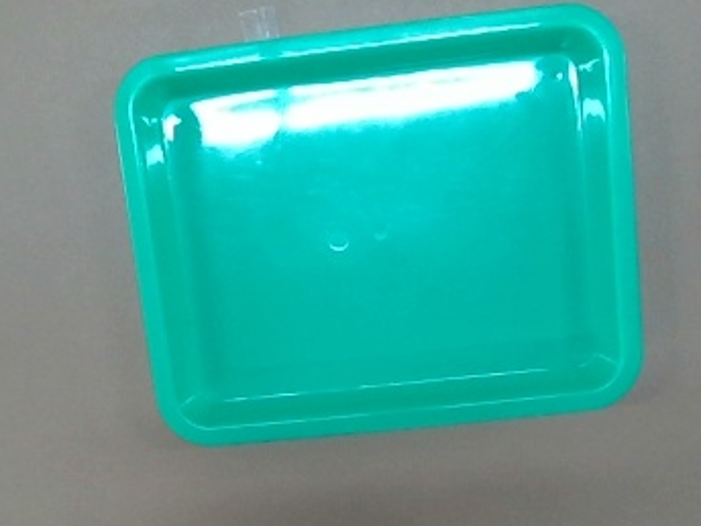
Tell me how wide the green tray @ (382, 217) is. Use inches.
13 in
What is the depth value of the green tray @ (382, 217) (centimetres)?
55 cm
